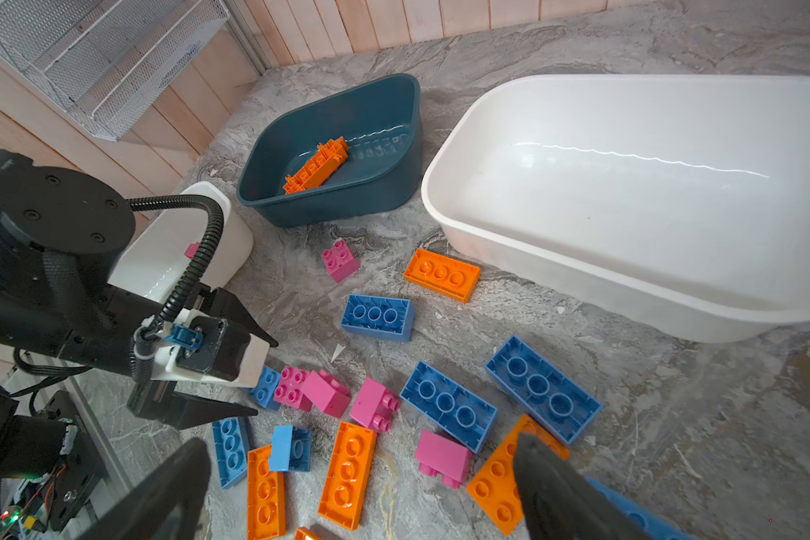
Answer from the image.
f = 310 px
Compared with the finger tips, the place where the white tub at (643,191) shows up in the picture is higher.
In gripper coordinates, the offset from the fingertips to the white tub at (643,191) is 24 centimetres to the right, 3 centimetres up and 19 centimetres forward.
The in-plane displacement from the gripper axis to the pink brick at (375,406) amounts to 2 centimetres to the right and 10 centimetres down.
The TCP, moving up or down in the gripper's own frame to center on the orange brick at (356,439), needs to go 14 centimetres down.
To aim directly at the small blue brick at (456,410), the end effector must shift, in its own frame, down.
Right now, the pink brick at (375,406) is 15 centimetres from the gripper tips.
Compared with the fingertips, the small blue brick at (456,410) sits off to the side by 8 centimetres to the right.
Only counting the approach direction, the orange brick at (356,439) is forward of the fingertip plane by 11 centimetres.
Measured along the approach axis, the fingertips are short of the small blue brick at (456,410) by 10 centimetres.
